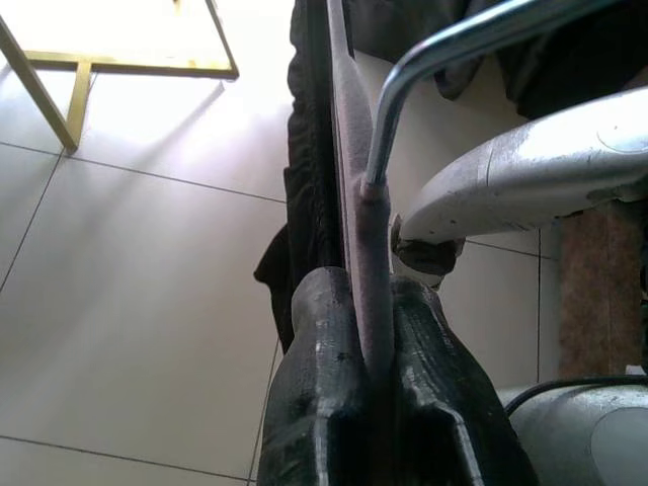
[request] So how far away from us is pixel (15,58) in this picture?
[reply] 27.0 inches
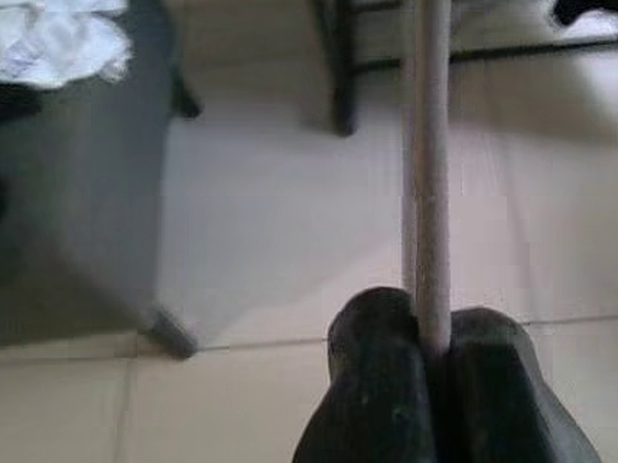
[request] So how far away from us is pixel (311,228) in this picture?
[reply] 35.4 inches
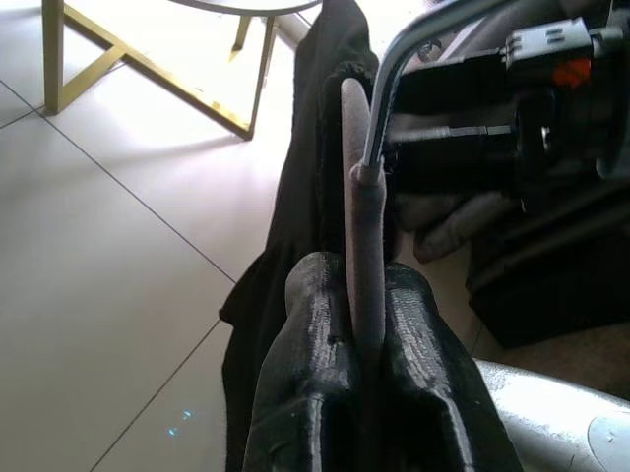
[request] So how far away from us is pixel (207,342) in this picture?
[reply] 32.3 inches
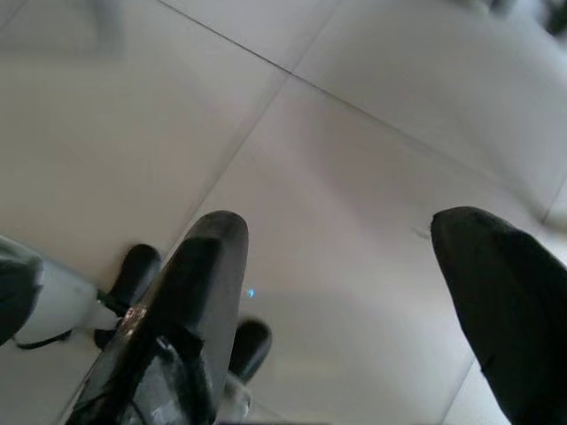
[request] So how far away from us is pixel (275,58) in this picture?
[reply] 28.9 inches
